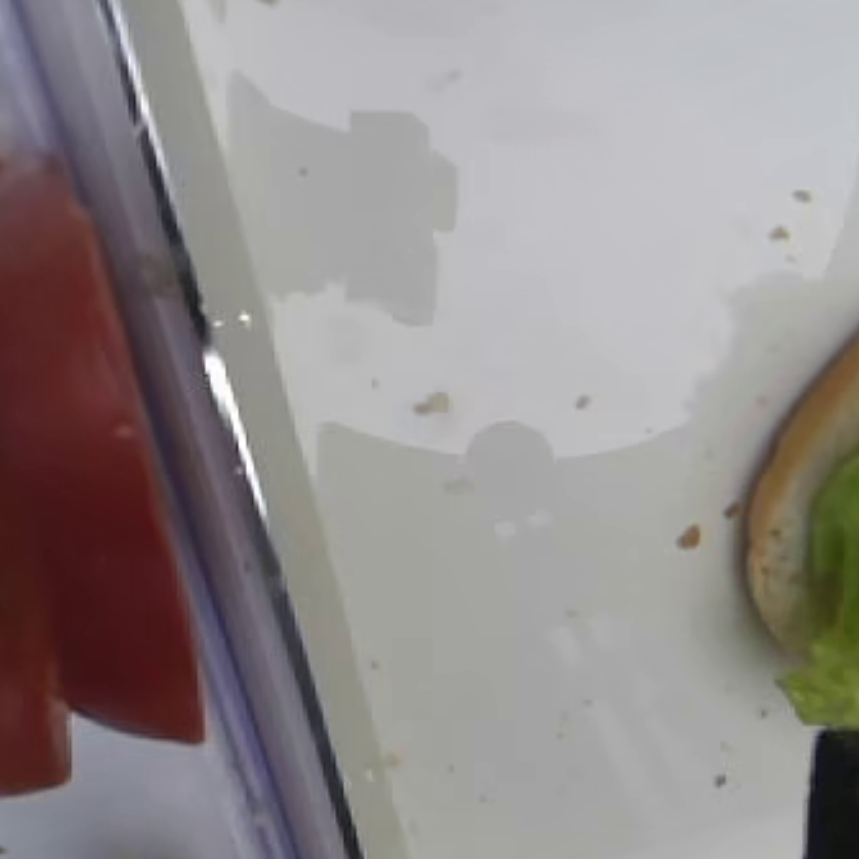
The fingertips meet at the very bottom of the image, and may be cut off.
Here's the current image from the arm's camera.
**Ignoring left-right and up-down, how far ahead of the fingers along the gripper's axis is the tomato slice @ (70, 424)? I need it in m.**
0.032 m

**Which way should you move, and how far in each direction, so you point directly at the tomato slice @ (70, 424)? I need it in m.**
left by 0.032 m; up by 0.031 m

